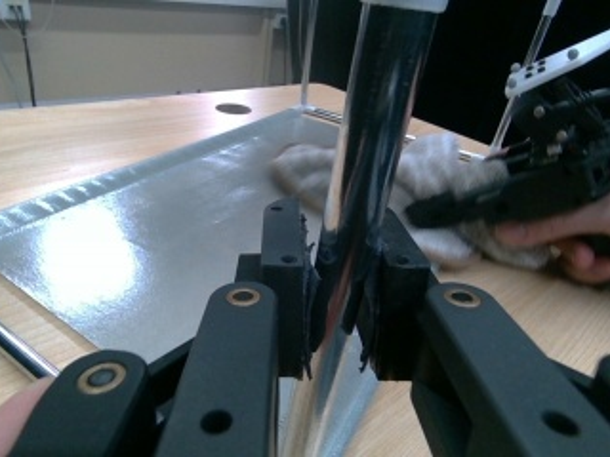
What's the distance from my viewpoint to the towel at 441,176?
I'd estimate 31.3 cm.

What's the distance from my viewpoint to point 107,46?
I'd estimate 147.4 cm.

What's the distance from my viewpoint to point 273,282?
I'd estimate 8.1 cm.

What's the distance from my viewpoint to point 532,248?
I'd estimate 30.0 cm.

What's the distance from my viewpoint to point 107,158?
I'd estimate 38.5 cm.

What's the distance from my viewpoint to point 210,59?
I'd estimate 177.7 cm.

